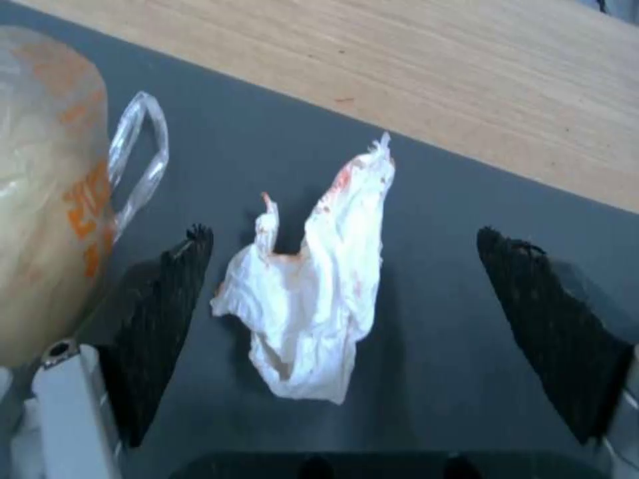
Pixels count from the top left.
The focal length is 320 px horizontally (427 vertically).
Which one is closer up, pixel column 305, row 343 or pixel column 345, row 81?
It looks like pixel column 305, row 343 is nearer.
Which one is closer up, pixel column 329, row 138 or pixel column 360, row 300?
It looks like pixel column 360, row 300 is nearer.
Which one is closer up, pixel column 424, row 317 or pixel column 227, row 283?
It looks like pixel column 227, row 283 is nearer.
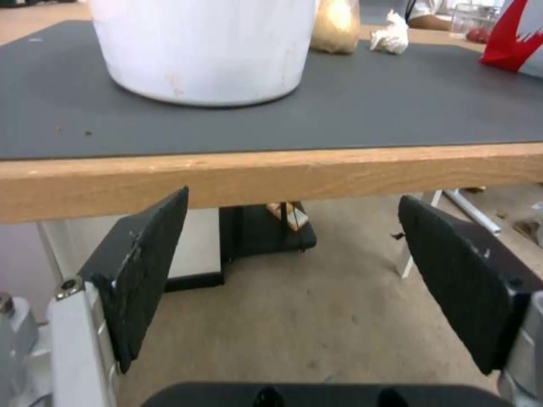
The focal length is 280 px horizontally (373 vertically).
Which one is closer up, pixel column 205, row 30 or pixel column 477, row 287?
It looks like pixel column 477, row 287 is nearer.
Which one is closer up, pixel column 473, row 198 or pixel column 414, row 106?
It looks like pixel column 414, row 106 is nearer.
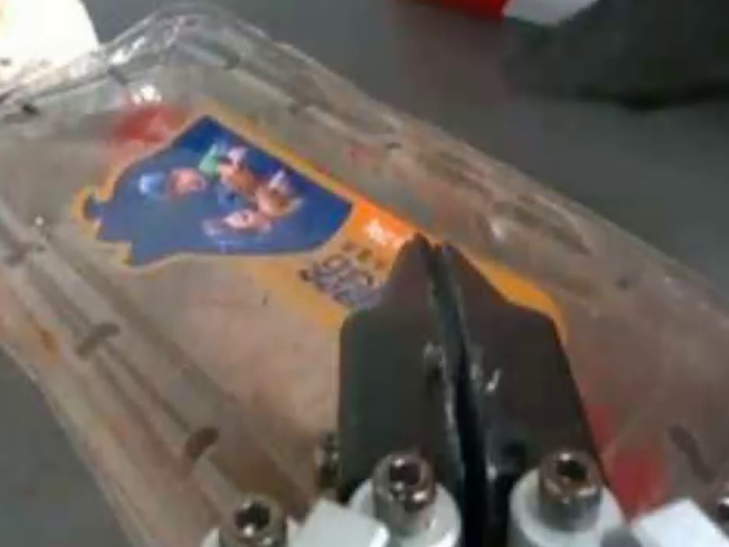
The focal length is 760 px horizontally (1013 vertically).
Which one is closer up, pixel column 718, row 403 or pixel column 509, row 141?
It looks like pixel column 718, row 403 is nearer.
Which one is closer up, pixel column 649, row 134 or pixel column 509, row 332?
It looks like pixel column 509, row 332 is nearer.
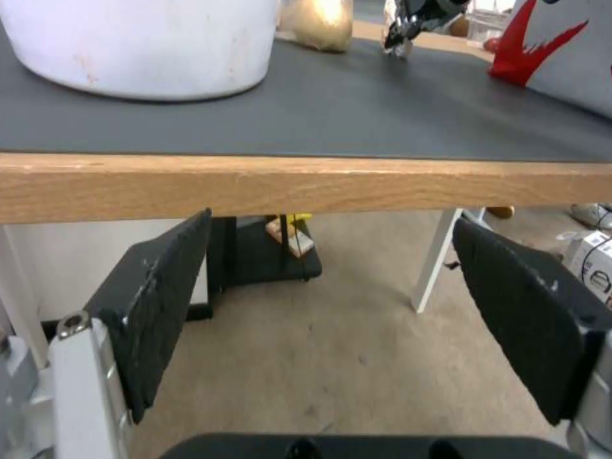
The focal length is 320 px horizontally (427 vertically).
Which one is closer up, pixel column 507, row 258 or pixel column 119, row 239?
It looks like pixel column 507, row 258 is nearer.
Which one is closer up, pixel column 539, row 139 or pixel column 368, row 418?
It looks like pixel column 539, row 139 is nearer.
